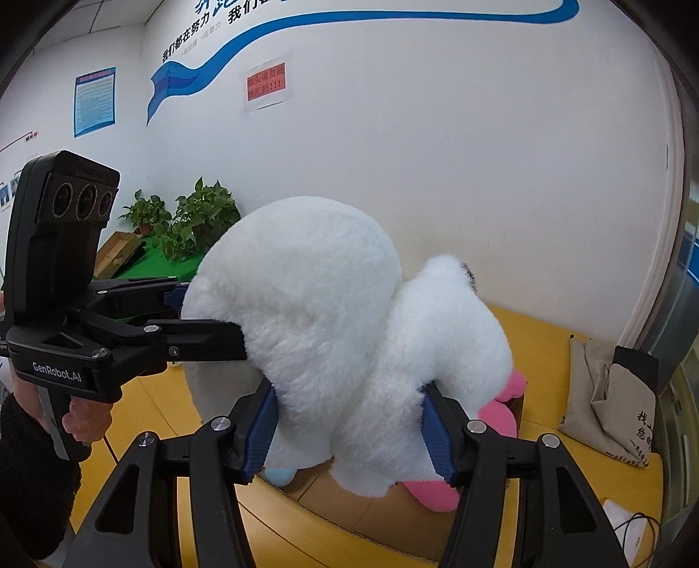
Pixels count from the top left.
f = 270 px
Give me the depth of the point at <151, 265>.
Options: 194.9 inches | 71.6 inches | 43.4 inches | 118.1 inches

43.4 inches

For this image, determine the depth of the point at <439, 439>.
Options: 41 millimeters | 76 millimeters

76 millimeters

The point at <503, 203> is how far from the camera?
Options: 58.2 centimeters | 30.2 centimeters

58.2 centimeters

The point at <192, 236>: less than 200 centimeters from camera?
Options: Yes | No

Yes

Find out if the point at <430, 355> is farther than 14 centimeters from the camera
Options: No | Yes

No

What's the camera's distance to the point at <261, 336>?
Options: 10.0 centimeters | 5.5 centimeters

10.0 centimeters

